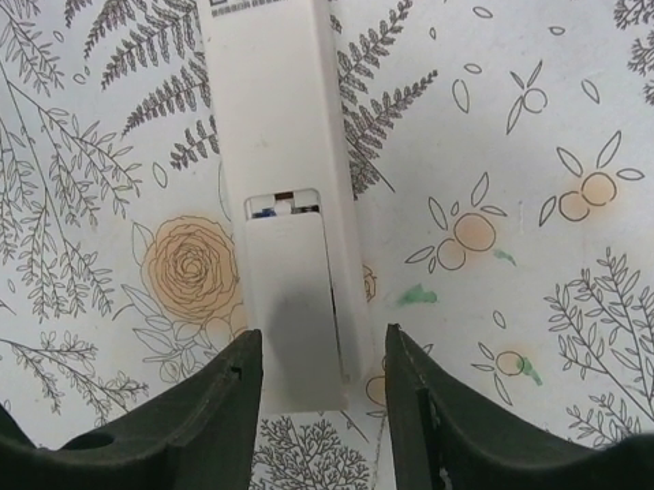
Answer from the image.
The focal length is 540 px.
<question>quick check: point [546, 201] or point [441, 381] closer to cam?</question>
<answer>Point [441, 381] is closer to the camera.</answer>
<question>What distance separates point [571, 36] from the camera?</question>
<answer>6 inches or so.</answer>
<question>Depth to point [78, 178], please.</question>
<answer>Around 8 inches.</answer>
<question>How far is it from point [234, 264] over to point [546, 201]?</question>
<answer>Around 4 inches.</answer>
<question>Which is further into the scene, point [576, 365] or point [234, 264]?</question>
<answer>It would be point [234, 264].</answer>
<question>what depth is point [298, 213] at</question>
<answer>I'd say 6 inches.</answer>
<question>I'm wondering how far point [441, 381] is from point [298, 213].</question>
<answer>Just about 3 inches.</answer>
